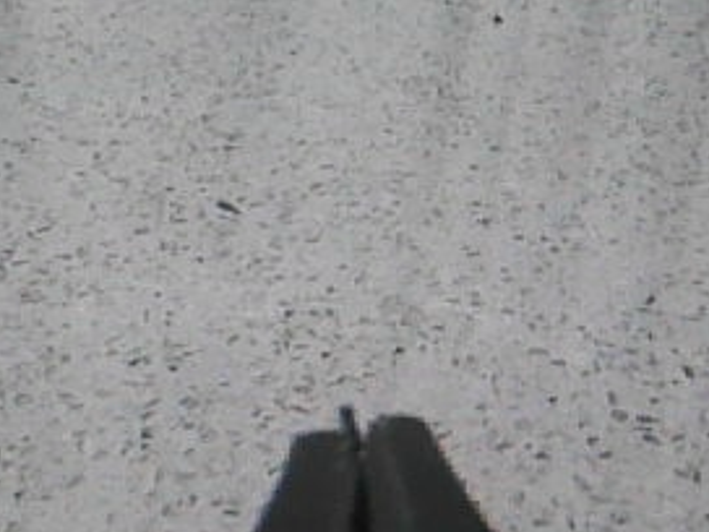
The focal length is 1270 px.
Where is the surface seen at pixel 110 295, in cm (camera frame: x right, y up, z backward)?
(-4.7, -0.6, -24.7)

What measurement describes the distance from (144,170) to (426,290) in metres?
0.074

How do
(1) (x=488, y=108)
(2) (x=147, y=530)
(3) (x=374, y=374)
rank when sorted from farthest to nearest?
(1) (x=488, y=108) > (3) (x=374, y=374) > (2) (x=147, y=530)

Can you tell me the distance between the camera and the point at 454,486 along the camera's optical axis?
0.100m

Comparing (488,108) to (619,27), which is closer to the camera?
(488,108)

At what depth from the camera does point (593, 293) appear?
251 millimetres

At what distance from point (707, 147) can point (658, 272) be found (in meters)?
0.056

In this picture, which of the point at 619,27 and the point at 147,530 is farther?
the point at 619,27

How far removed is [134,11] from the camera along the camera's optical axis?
0.355m

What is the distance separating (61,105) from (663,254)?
0.481 feet

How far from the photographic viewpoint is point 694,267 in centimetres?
26.0

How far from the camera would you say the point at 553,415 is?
0.728 ft

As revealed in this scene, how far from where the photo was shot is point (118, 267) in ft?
0.834

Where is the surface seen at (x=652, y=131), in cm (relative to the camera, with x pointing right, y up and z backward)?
(7.2, 3.2, -30.6)

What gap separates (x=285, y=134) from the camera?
0.985 feet

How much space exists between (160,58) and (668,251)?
5.63 inches

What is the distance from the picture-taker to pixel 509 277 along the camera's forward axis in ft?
0.838

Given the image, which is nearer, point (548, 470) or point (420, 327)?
point (548, 470)

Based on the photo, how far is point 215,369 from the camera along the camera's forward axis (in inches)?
9.05

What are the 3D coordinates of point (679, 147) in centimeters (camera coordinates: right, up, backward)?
(7.7, 2.8, -29.9)

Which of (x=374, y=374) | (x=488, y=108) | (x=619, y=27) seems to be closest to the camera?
(x=374, y=374)

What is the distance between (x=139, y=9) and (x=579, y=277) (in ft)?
0.538

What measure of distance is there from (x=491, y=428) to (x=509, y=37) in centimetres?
15.8
